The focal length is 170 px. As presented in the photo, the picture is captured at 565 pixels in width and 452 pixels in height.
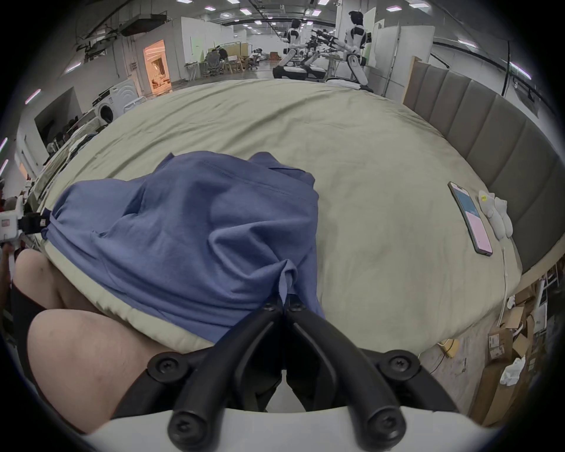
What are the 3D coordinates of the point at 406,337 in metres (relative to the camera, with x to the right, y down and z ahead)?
(0.112, 0.100, 0.101)

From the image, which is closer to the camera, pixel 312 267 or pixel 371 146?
pixel 312 267

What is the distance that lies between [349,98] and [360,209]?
1.917 ft

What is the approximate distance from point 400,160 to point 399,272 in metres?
0.227

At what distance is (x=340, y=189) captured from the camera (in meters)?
0.190

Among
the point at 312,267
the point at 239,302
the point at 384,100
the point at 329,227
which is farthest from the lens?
the point at 384,100

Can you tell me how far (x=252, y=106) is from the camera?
347 mm

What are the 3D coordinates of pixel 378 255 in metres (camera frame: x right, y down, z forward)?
(0.093, 0.029, 0.144)

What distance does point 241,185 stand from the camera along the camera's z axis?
0.148 metres

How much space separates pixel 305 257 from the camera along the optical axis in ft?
0.430

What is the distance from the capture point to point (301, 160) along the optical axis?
0.218 m

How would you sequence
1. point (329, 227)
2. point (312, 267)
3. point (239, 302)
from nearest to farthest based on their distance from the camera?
point (239, 302), point (312, 267), point (329, 227)

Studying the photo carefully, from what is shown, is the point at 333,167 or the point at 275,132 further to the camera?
the point at 275,132

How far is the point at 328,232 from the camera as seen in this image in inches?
6.19

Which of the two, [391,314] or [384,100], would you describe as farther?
[384,100]

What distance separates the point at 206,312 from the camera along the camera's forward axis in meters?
0.109

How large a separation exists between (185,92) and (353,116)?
2.841ft

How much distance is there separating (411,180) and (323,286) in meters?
0.233

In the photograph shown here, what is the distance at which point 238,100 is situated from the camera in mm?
391

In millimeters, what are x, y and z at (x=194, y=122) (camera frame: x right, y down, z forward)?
(-198, -233, 298)

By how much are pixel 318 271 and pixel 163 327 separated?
15.2cm

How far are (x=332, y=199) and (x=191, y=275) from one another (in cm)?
15.8

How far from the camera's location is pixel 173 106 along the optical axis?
17.11 inches
